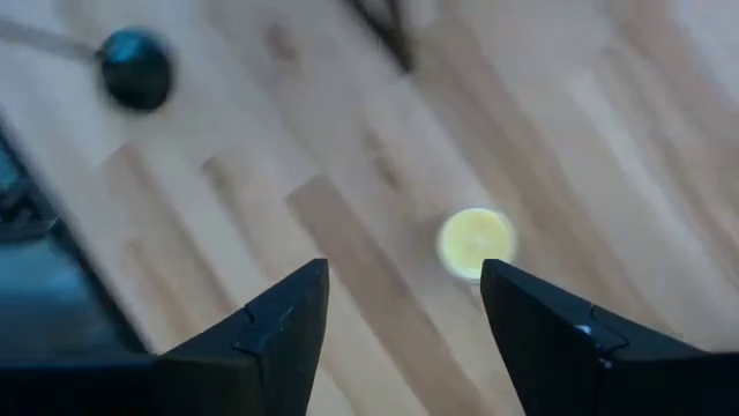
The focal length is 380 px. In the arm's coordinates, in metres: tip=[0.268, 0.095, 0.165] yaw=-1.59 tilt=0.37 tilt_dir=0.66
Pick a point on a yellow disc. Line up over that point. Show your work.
Yellow disc: pixel (476, 242)
Where the gripper would land: (446, 215)
Gap right in the picture ≈ 0.021 m
Gap up in the picture ≈ -0.014 m
Picture right, in the arm's axes = (cos(yaw), sin(yaw)) = (cos(-1.59), sin(-1.59)) = (-0.019, -1.000)
Picture up, in the arm's axes = (-sin(yaw), cos(yaw)) = (1.000, -0.019)
Move = gap right * picture right + gap up * picture up = 0.021 * (-0.019, -1.000) + (-0.014) * (1.000, -0.019) = (-0.014, -0.021) m
Target = tip + move = (0.268, 0.095) + (-0.014, -0.021) = (0.254, 0.074) m
Length of the move = sqrt((-0.014)^2 + (-0.021)^2) = 0.025 m
Lined up before moving (within 0.02 m)? 0.025 >= 0.02, so no
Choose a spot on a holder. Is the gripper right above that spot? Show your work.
Holder: pixel (136, 67)
Where the gripper would land: (446, 215)
Gap right in the picture ≈ -0.240 m
Gap up in the picture ≈ 0.113 m
Picture right, in the arm's axes = (cos(yaw), sin(yaw)) = (cos(-1.59), sin(-1.59)) = (-0.019, -1.000)
Picture up, in the arm's axes = (-sin(yaw), cos(yaw)) = (1.000, -0.019)
Move = gap right * picture right + gap up * picture up = -0.240 * (-0.019, -1.000) + 0.113 * (1.000, -0.019) = (0.118, 0.238) m
Target = tip + move = (0.268, 0.095) + (0.118, 0.238) = (0.386, 0.333) m
Length of the move = sqrt(0.118^2 + 0.238^2) = 0.266 m
Lined up (within 0.02 m)? 0.266 >= 0.02, so no
